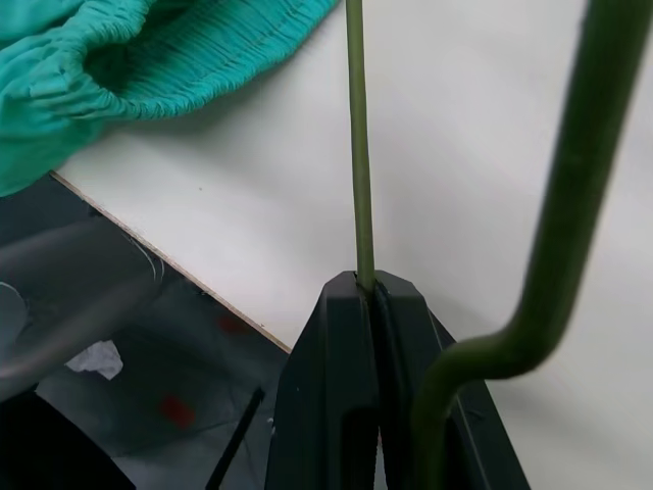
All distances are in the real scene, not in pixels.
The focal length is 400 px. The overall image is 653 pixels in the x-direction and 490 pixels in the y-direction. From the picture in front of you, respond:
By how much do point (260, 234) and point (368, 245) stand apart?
0.06 meters

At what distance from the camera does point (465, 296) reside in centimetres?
14.2

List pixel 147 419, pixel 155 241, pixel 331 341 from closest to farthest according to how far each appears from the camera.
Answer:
pixel 331 341
pixel 155 241
pixel 147 419

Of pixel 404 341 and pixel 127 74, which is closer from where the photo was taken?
pixel 404 341

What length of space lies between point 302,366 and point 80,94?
0.305 feet

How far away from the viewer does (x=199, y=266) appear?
0.480ft

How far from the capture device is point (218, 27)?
13.0 centimetres

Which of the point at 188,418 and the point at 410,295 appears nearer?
the point at 410,295

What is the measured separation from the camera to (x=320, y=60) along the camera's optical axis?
0.455 ft

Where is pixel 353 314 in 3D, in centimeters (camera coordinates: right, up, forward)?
(0.6, -1.2, 7.1)

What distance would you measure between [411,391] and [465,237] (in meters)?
0.09

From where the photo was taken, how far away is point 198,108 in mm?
141

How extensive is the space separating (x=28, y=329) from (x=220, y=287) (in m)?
0.20

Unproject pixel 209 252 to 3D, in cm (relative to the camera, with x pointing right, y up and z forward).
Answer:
(-4.0, -0.3, 14.6)

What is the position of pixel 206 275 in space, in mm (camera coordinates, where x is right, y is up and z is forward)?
(-42, -11, 146)

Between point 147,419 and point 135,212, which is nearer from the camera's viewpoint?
point 135,212

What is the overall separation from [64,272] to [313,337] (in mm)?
300

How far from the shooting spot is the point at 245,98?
141 mm

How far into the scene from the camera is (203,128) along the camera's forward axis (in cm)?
14.2

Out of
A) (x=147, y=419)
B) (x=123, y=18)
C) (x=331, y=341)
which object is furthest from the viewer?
(x=147, y=419)

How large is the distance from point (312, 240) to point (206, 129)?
0.05m

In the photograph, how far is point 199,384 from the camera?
2.971 feet

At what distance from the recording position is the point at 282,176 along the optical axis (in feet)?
0.47
